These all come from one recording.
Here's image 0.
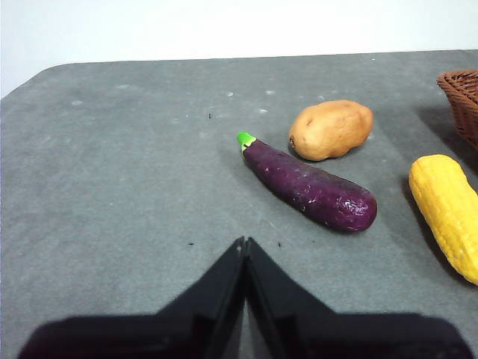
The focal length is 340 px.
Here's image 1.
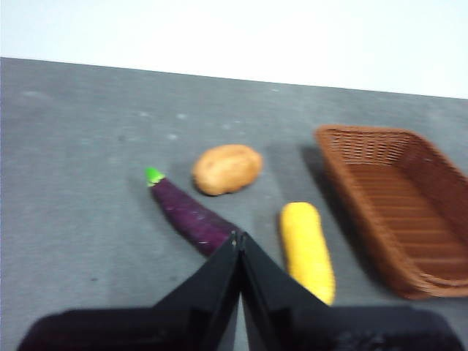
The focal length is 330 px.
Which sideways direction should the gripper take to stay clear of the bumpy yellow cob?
Left.
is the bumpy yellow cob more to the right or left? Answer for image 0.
Right.
